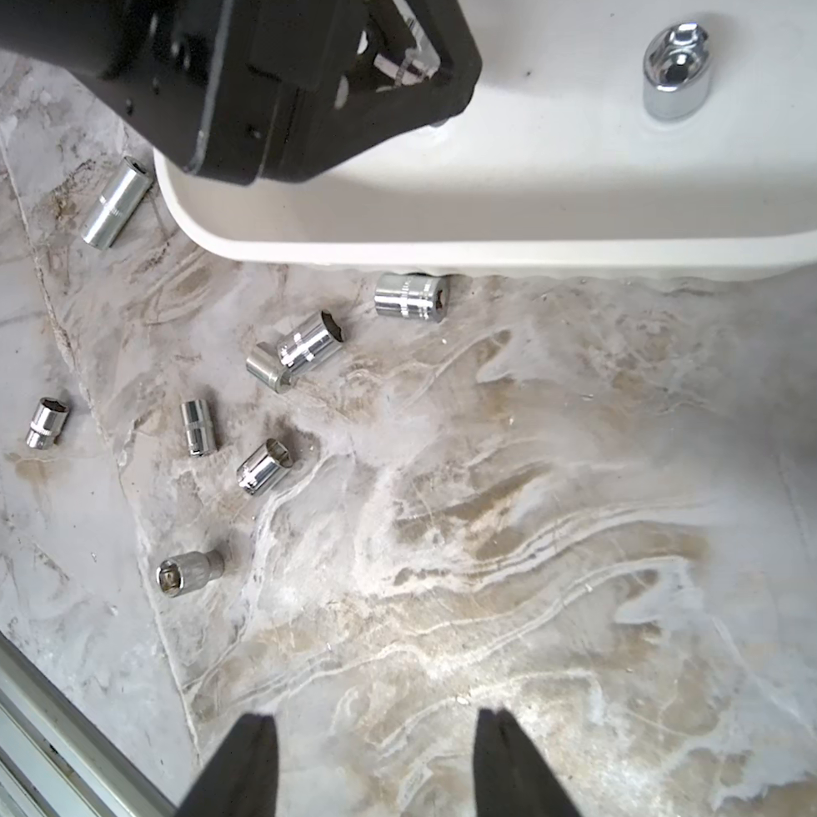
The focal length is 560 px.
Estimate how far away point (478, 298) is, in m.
0.22
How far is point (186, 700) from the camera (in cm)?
28.1
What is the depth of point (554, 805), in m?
0.07
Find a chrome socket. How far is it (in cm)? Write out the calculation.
Pixel: (269, 460)
Endpoints: (240, 487), (285, 446)
Span in the image = sqrt((285 - 240)**2 + (487 - 446)**2) = 61 px
Real span ~ 2.6 cm
Depth = focal length * real span / span in the image = 560 * 2.6 / 61 = 23.9 cm
